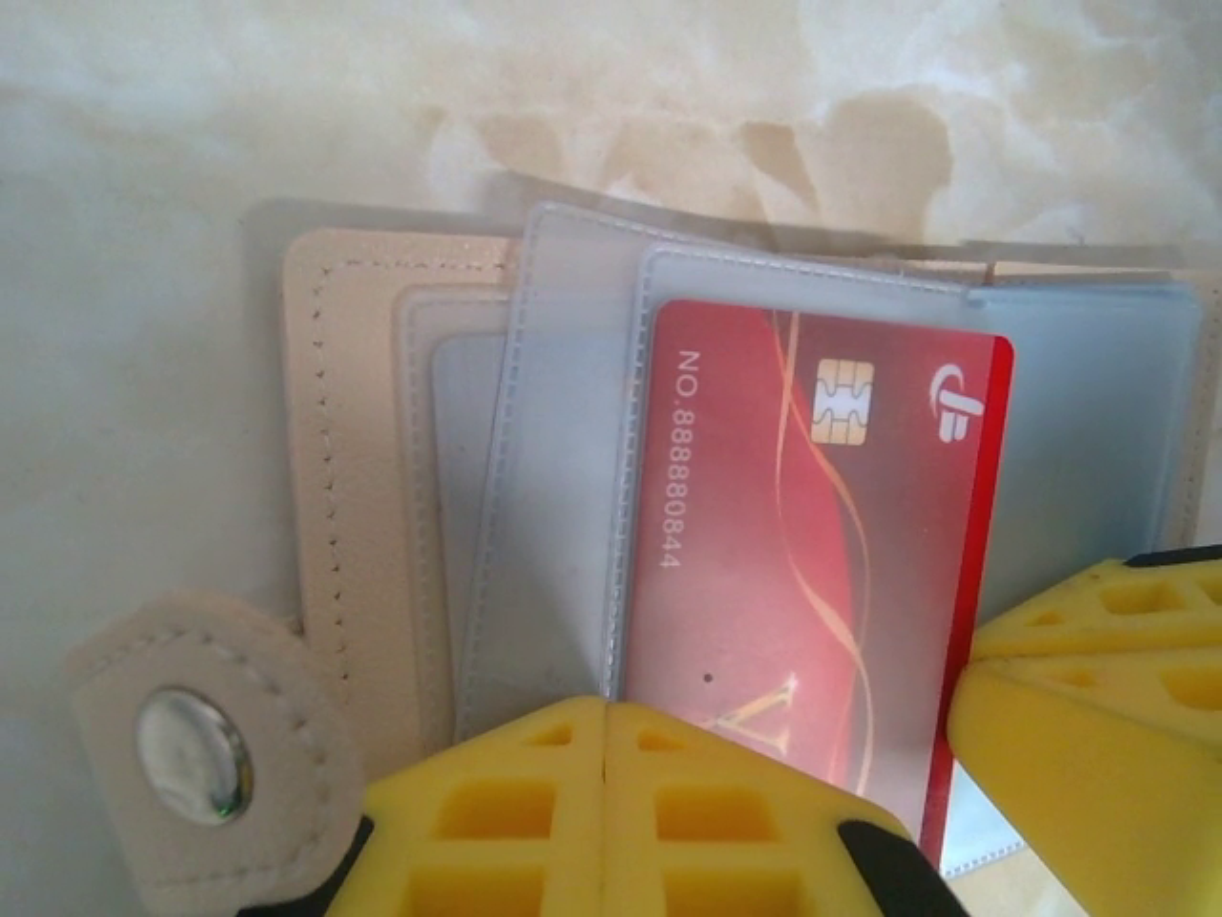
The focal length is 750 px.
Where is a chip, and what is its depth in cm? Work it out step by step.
Location: (839, 402)
Endpoints: (836, 443), (847, 360)
Apparent size = √((847 - 836)² + (443 - 360)²) = 84 px
Actual size ≈ 1.1 cm
Depth = focal length × actual size / apparent size = 750 × 1.1 / 84 = 9.8 cm
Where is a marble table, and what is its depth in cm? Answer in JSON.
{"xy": [193, 115], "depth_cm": 7.4}
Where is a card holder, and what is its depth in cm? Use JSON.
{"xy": [354, 440], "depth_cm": 8.1}
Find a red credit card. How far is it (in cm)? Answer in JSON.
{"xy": [821, 554], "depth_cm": 10.0}
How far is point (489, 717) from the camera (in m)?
0.090
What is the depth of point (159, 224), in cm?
7.4
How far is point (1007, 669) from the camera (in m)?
0.104
